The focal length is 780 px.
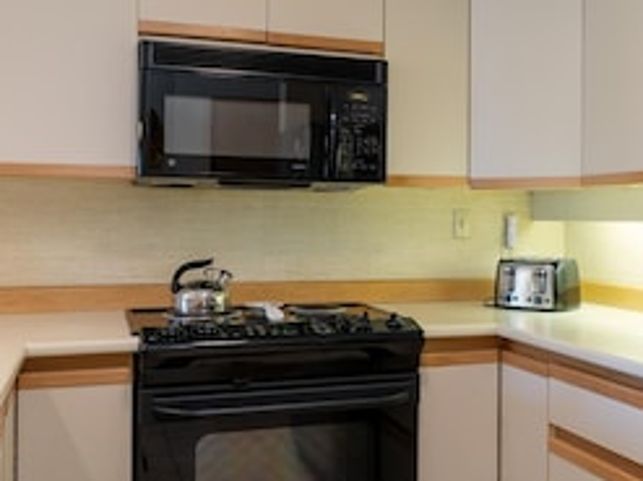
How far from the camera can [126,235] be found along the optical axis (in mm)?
2650

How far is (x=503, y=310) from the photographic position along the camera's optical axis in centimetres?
262

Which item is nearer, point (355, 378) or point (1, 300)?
point (355, 378)

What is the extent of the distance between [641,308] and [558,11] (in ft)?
3.36

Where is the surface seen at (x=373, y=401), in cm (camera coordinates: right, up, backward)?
(15, -45, -218)

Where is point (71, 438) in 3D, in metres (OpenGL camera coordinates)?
(-0.61, -0.49, -2.05)

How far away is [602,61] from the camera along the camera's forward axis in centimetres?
231

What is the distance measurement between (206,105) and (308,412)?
91cm

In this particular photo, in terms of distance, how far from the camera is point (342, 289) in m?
2.81

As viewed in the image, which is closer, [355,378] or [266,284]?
[355,378]

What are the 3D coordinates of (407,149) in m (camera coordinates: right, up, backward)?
(0.29, 0.30, -2.55)

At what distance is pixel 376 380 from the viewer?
2184mm

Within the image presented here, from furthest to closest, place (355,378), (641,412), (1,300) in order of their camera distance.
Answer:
(1,300) → (355,378) → (641,412)

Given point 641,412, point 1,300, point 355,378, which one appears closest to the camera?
point 641,412

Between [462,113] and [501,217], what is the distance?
0.55 m

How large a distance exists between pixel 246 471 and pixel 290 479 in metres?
0.13

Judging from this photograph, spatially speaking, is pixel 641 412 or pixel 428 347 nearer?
pixel 641 412

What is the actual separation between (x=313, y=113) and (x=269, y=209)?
0.50 metres

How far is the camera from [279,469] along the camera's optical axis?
2166 millimetres

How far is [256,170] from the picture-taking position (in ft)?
7.65

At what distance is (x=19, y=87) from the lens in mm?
2276

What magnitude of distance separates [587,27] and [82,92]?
1.54 m

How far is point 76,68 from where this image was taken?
230 cm
